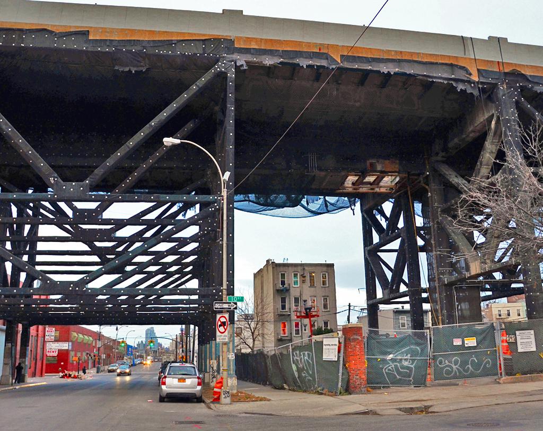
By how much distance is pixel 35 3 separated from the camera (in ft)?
74.5

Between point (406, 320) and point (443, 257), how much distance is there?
4866 centimetres

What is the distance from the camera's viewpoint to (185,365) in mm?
21391

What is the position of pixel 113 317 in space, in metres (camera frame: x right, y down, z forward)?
(-10.49, 6.77, 36.34)

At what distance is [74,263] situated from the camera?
3005cm

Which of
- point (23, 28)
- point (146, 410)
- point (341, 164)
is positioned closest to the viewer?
point (146, 410)

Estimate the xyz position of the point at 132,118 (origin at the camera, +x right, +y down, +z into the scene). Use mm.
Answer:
(-7200, -5006, 28359)

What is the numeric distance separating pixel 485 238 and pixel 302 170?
10.6m

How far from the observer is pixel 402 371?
19.5 m

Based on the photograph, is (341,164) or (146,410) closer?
(146,410)

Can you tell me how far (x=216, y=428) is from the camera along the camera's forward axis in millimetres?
12523

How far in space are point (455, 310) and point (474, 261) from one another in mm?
4249

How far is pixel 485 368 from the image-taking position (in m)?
20.1

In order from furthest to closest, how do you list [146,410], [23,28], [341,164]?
[341,164] → [23,28] → [146,410]

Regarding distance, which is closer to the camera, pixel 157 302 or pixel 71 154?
pixel 157 302

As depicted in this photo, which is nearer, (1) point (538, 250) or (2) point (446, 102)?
(1) point (538, 250)

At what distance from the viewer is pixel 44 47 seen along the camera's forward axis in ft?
71.6

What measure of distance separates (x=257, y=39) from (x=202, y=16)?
2.59 meters

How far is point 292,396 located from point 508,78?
17369 millimetres

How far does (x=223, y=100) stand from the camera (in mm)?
24953

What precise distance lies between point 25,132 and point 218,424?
21.3 metres

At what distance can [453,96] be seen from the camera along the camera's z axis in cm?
2675

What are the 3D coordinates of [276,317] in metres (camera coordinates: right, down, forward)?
(0.60, 12.16, 65.31)
